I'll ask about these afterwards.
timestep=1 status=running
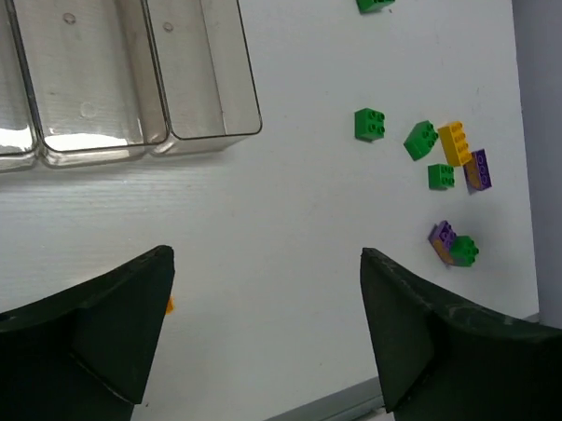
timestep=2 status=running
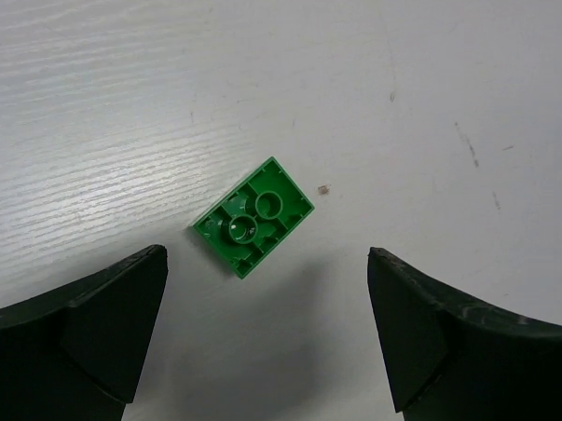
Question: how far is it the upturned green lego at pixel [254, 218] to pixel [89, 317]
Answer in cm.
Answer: 8.6

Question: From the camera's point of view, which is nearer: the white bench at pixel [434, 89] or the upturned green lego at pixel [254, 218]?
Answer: upturned green lego

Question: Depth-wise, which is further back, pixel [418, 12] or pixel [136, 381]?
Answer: pixel [418, 12]

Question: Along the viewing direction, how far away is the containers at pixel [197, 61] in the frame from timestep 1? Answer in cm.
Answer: 33.9

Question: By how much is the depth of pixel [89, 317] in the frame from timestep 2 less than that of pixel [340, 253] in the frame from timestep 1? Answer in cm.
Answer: 33.3

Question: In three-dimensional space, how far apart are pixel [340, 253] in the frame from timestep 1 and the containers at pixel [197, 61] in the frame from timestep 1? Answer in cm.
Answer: 25.3

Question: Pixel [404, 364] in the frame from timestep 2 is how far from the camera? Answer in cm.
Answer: 10.5

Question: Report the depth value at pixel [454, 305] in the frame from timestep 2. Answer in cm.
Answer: 8.5

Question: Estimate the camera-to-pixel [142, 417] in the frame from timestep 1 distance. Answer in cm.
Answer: 29.0

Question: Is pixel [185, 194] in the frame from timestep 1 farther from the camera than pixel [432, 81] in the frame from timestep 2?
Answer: yes

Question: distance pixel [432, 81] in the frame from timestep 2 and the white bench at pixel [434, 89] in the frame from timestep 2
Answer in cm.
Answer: 0.5

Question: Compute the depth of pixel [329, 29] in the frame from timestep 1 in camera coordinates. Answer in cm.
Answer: 43.8

